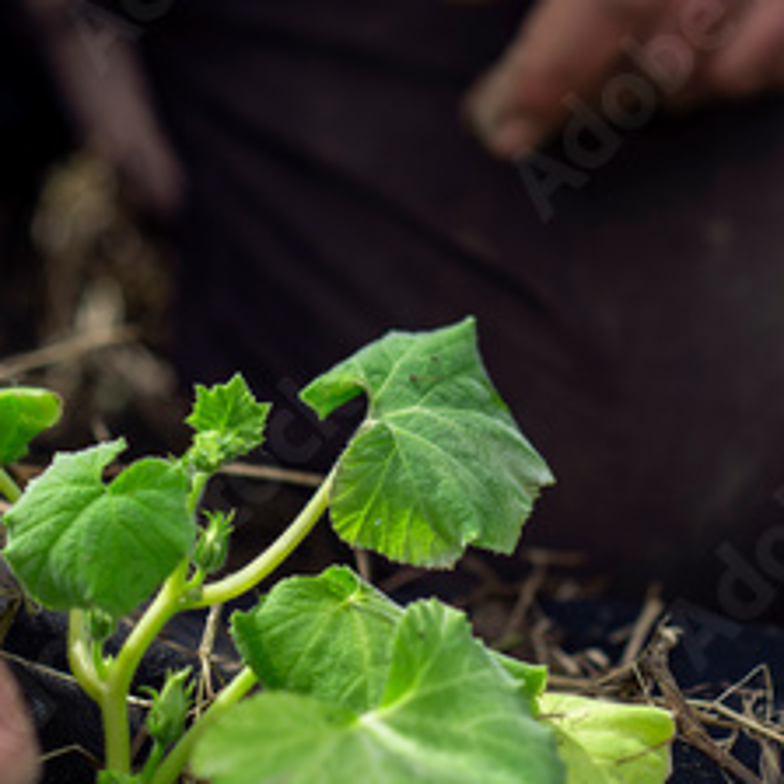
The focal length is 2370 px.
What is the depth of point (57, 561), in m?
0.458
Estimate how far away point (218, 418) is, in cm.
48.6
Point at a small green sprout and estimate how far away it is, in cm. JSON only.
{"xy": [309, 649], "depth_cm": 48.0}
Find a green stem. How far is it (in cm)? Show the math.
Location: (131, 666)
Edges: (103, 764), (180, 565)
Apparent span = √((180 − 103)² + (764 − 565)²) = 213 px
Actual span ≈ 4.3 cm
Depth = focal length × actual span / apparent span = 2370 × 4.3 / 213 = 47.8 cm
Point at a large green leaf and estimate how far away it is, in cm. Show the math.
Location: (393, 761)
Edges: (197, 771), (554, 747)
Apparent span = √((554 − 197)² + (771 − 747)²) = 358 px
Actual span ≈ 6.6 cm
Depth = focal length × actual span / apparent span = 2370 × 6.6 / 358 = 43.7 cm
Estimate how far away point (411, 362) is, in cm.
50.5
